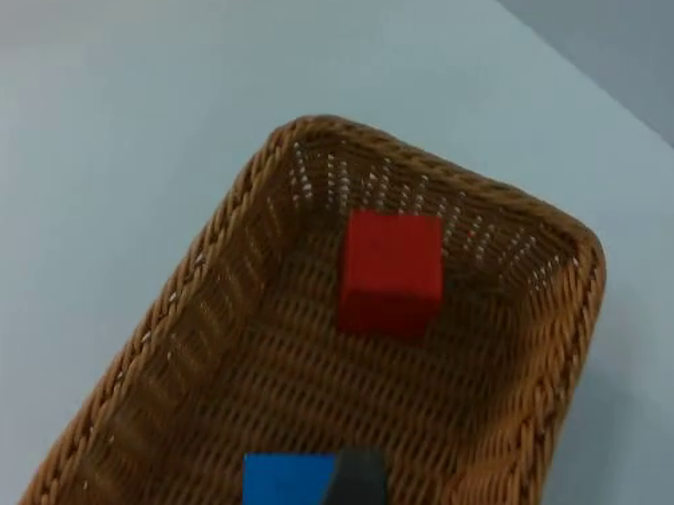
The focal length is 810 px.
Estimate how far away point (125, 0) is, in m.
0.570
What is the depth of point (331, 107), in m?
0.545
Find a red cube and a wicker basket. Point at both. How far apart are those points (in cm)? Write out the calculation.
Red cube: at (390, 288), depth ≈ 40.6 cm
Wicker basket: at (236, 366), depth ≈ 42.9 cm
Gap in the image plane ≈ 9.0 cm
Depth gap = 42.9 - 40.6 = 2.3 cm
Total distance = √(gap in the image plane² + depth gap²) = √(9.0² + 2.3²) = 9.3 cm
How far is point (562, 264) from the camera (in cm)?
44.1
